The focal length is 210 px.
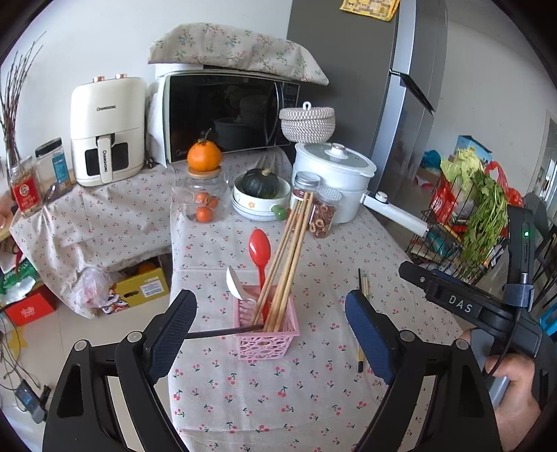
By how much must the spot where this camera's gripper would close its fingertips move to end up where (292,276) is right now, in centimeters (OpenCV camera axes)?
(2.6, 1.9, 13.9)

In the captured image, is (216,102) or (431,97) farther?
(431,97)

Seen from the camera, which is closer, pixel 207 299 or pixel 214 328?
pixel 214 328

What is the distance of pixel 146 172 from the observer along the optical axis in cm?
53.4

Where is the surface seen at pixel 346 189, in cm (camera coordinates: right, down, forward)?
(18.7, -11.5, 51.1)

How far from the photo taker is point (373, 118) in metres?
0.640

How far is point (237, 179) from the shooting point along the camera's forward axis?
0.563 metres

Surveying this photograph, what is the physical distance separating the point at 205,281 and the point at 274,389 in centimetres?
23.3

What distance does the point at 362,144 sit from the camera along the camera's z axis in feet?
2.354

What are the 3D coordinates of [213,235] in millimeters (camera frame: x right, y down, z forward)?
(-138, 3, 493)

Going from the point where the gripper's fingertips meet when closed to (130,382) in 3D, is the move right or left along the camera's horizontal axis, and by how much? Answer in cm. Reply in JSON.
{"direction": "left", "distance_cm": 4.5}

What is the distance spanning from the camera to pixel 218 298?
1.199 feet

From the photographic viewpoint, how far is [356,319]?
9.5 cm

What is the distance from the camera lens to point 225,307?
1.166ft

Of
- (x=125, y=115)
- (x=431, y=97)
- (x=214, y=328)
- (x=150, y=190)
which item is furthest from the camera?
(x=431, y=97)

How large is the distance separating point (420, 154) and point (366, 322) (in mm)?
1497

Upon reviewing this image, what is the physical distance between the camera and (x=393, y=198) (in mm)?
1066

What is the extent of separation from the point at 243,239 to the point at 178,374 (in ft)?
1.084

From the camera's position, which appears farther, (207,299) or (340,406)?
(207,299)

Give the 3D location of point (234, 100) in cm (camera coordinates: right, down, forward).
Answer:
(-10.8, -38.8, 52.5)

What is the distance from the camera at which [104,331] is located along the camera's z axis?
503 millimetres

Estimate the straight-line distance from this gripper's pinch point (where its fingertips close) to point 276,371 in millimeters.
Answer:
225

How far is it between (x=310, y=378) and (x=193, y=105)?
0.641 metres

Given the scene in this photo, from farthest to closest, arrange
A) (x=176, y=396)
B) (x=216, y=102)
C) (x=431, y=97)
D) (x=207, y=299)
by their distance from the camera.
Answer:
(x=431, y=97) → (x=216, y=102) → (x=207, y=299) → (x=176, y=396)

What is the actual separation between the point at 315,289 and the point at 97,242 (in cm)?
59.2

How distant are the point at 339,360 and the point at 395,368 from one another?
0.294 metres

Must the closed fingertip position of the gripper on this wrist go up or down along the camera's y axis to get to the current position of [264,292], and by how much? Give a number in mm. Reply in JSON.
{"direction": "down", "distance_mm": 40}
